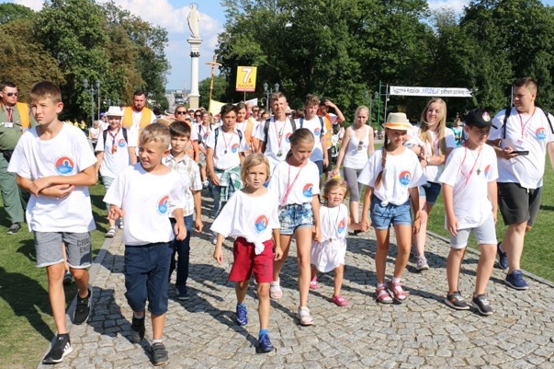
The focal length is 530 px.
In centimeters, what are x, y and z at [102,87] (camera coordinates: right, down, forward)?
(-1717, -949, 5201)

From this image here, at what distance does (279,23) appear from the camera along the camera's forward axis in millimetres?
52837

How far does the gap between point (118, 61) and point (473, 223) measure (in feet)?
189

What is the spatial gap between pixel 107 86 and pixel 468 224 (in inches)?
2074

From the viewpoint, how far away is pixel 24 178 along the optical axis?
3.96 meters

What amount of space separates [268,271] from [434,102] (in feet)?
10.5

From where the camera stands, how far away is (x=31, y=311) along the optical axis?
16.1 ft

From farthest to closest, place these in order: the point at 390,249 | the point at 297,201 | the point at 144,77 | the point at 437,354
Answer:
1. the point at 144,77
2. the point at 390,249
3. the point at 297,201
4. the point at 437,354

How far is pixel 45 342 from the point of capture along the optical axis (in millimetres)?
4231

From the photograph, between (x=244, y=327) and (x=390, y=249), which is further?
(x=390, y=249)

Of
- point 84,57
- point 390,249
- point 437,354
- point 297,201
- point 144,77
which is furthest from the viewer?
point 144,77

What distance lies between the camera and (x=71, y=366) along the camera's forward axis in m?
3.82

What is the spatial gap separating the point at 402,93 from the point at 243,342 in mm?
45227

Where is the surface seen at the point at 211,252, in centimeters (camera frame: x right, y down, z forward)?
(-90, 94, 727)

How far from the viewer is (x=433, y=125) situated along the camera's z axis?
6367mm

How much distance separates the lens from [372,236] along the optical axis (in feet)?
27.1

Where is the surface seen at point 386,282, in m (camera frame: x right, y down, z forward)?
(1.19, 1.07, 5.75)

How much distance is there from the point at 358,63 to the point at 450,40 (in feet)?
37.2

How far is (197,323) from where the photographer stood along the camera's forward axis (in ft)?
15.4

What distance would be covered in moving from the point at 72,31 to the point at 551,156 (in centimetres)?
5097

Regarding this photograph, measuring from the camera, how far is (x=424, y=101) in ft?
188

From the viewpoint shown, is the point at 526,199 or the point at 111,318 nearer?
the point at 111,318

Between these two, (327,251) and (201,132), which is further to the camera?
(201,132)
